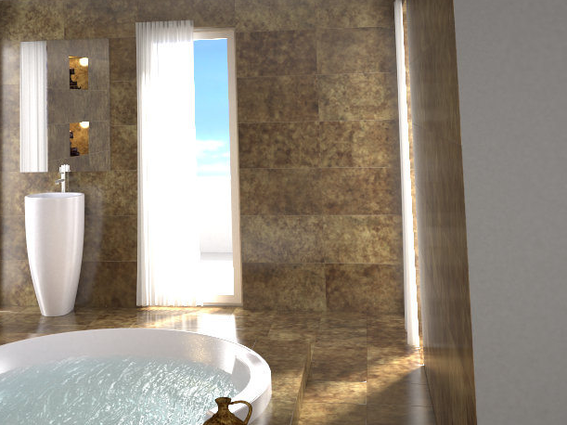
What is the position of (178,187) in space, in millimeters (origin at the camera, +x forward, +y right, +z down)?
(6385, -823, -190)

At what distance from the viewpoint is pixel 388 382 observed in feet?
16.0

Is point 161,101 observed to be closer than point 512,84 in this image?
No

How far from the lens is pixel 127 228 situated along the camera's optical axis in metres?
6.51

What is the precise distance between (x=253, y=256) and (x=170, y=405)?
2.24 meters

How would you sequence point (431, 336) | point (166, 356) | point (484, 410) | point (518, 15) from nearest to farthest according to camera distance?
1. point (518, 15)
2. point (484, 410)
3. point (431, 336)
4. point (166, 356)

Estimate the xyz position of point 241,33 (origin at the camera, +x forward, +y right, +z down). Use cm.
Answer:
(621, -32, -139)

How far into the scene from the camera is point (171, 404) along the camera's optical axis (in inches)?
170

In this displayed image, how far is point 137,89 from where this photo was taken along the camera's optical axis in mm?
6315

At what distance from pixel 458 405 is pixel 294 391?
1.46 metres

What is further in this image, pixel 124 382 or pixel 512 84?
pixel 124 382

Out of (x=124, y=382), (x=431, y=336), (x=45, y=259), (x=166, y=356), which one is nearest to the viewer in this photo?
(x=431, y=336)

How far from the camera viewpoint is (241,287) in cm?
660

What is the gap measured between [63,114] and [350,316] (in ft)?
8.95

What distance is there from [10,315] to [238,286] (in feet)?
5.79

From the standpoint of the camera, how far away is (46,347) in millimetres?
5009

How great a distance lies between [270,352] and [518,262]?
9.05 feet

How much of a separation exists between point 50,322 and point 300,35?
2.86m

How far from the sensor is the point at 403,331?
5.88 meters

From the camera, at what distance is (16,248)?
6629 mm

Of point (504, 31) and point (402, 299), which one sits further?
point (402, 299)

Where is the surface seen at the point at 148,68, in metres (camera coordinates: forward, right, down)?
(6.28, -1.08, -1.13)

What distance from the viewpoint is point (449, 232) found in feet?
9.72
